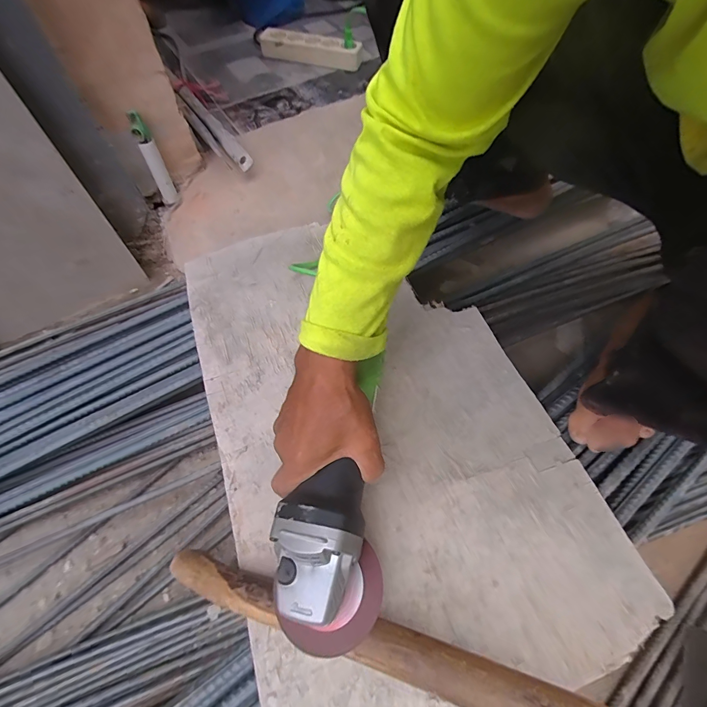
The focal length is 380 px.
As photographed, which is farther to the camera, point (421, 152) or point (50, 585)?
point (50, 585)

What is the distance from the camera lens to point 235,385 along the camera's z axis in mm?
502

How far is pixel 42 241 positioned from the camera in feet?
1.820

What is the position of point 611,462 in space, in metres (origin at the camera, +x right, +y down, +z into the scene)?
(0.303, 0.128, 0.445)

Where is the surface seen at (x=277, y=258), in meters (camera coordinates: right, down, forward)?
(-0.117, -0.147, 0.585)

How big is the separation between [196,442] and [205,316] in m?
0.177

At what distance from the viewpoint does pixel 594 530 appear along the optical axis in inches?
15.51

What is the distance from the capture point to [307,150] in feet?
2.548

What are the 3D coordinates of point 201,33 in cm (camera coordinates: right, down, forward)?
(-37.2, -78.2, 92.5)

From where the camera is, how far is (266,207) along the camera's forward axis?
0.729 metres

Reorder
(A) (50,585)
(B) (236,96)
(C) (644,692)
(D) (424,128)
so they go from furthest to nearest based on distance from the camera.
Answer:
(B) (236,96), (A) (50,585), (C) (644,692), (D) (424,128)

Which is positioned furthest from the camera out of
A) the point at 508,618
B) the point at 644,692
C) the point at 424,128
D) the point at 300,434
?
the point at 644,692

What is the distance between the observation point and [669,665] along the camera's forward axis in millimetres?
426

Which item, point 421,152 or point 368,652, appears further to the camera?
point 368,652

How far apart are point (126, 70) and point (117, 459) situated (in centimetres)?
55.9

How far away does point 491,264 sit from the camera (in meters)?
0.706

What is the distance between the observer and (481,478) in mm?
425

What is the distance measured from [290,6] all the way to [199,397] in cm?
102.5

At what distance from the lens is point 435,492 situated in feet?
1.392

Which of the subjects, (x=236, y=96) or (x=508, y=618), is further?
(x=236, y=96)

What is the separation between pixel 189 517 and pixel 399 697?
31.6 cm

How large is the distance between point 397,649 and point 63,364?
0.541 meters

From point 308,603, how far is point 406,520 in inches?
5.82
